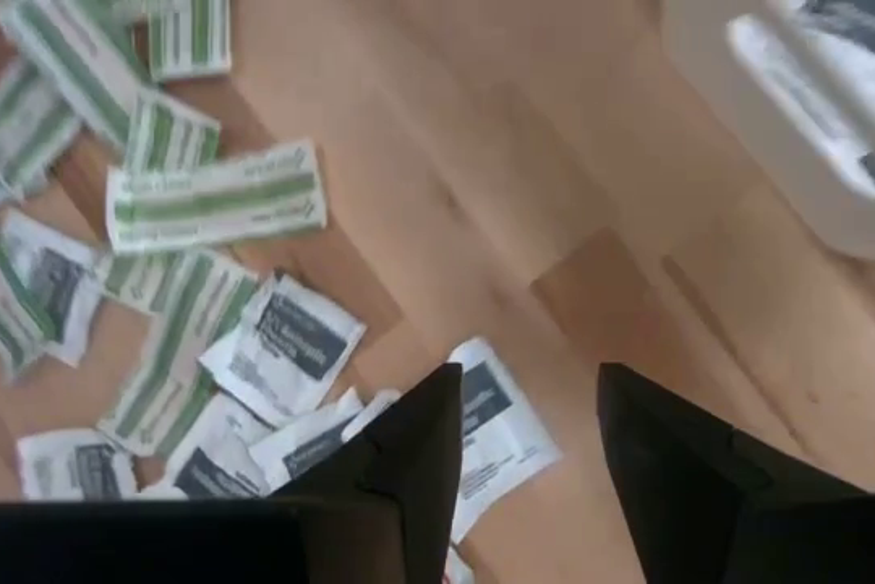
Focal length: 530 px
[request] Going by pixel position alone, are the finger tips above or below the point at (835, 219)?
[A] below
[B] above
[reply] [A]
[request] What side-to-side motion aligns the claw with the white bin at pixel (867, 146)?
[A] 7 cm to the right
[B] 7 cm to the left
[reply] [A]
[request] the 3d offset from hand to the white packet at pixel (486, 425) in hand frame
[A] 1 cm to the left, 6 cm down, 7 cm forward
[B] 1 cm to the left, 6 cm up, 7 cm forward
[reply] [A]
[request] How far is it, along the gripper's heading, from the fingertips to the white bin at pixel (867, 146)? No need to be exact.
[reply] 2 cm
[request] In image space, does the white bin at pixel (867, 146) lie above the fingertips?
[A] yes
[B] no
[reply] [A]
